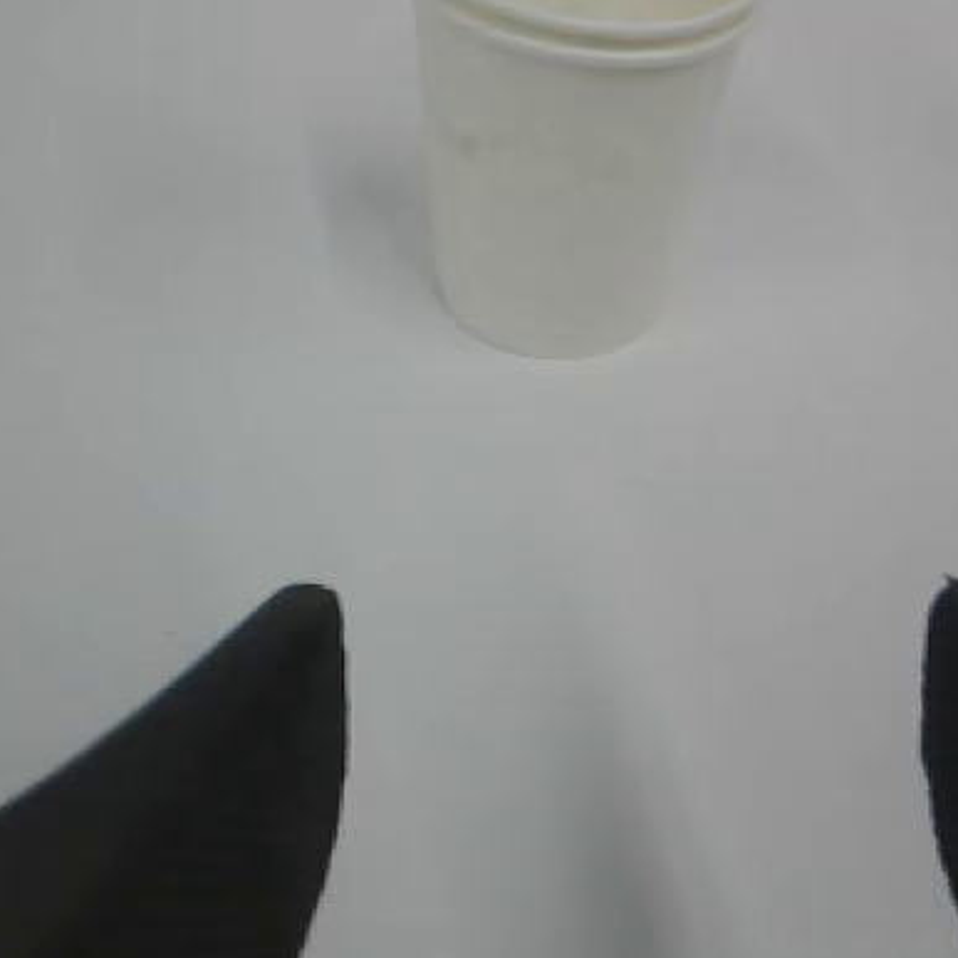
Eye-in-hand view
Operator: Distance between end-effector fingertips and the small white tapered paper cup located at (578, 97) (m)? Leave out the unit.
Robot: 0.124
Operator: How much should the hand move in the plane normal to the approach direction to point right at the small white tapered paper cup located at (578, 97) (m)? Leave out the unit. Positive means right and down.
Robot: -0.009, -0.037
